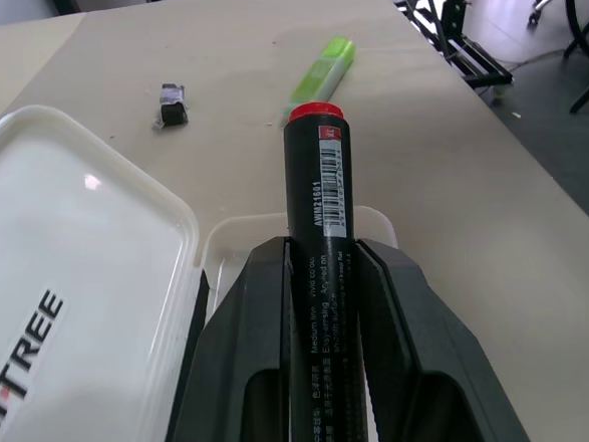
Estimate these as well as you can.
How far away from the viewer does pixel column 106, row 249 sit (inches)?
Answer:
6.0in
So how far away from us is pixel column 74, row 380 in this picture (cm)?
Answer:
11.9cm
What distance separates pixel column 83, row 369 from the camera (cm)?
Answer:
12.3cm
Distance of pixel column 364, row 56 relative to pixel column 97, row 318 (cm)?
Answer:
30.9cm
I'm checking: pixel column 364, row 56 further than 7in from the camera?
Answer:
Yes
